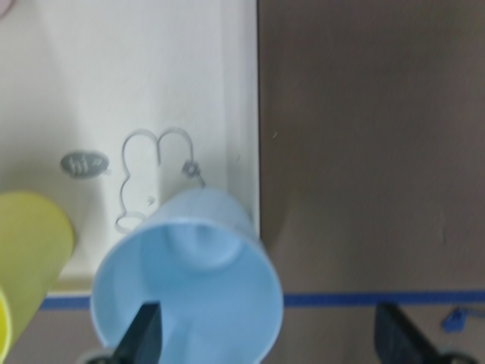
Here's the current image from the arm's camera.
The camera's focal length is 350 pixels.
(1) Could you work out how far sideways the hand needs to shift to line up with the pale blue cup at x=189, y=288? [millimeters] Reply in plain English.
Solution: 44 mm left.
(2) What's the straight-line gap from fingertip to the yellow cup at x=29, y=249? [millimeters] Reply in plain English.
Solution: 117 mm, roughly.
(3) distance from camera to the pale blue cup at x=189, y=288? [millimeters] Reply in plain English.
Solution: Approximately 203 mm.
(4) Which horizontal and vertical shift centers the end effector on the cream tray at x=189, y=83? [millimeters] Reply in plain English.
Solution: Approximately 44 mm left and 109 mm up.
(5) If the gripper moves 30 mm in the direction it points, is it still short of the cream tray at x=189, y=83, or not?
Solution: yes
